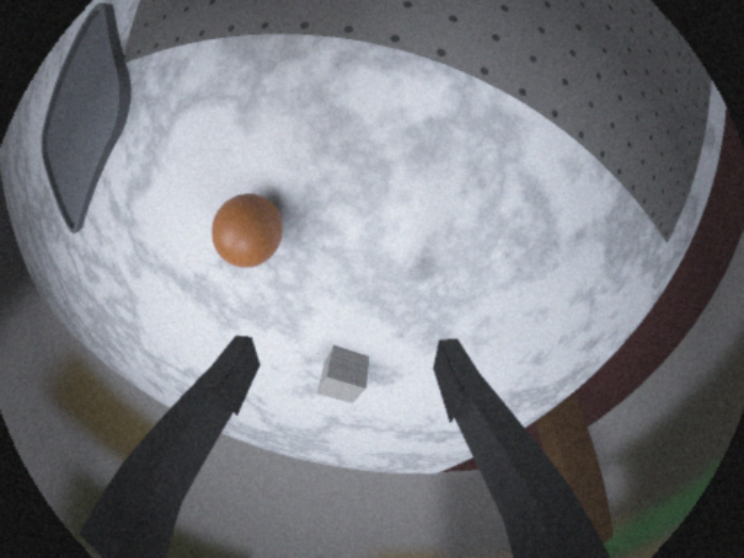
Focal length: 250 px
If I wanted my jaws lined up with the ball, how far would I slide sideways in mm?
43 mm left.
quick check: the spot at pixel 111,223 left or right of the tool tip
Left.
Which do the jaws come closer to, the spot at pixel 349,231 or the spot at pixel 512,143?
The spot at pixel 349,231.
